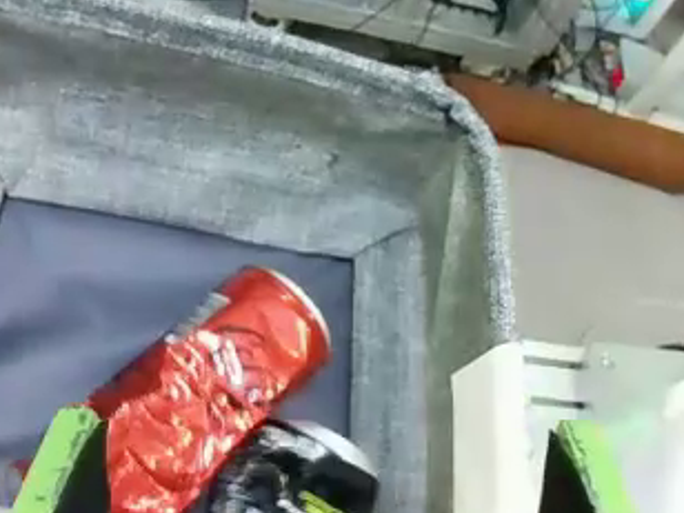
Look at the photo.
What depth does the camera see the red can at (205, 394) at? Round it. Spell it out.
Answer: Twenty-nine centimetres.
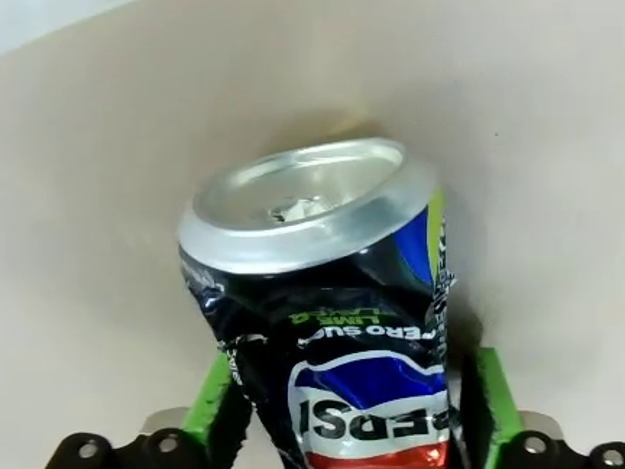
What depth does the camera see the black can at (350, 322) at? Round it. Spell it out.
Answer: Ten centimetres.
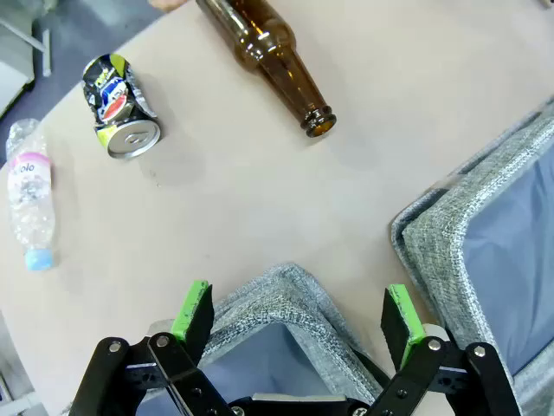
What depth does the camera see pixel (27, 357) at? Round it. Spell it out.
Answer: Twenty-eight centimetres.
